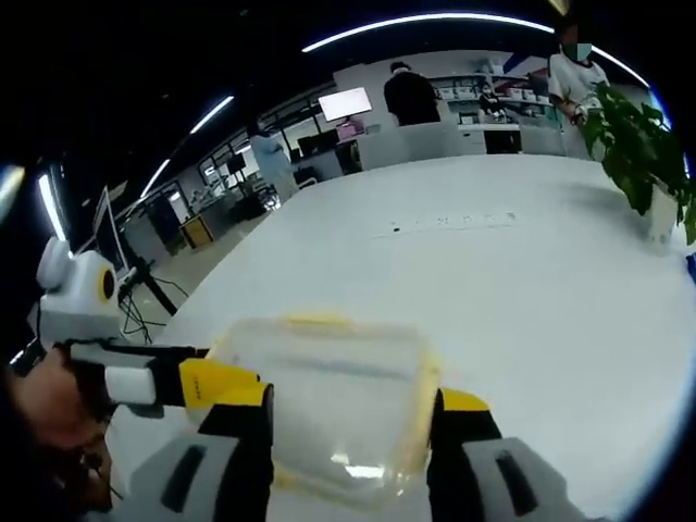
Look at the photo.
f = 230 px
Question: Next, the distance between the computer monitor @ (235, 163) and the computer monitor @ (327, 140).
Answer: About 74.3 inches.

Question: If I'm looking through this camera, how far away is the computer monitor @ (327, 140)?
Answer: About 154.3 inches.

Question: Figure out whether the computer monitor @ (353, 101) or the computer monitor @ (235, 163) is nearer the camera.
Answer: The computer monitor @ (353, 101).

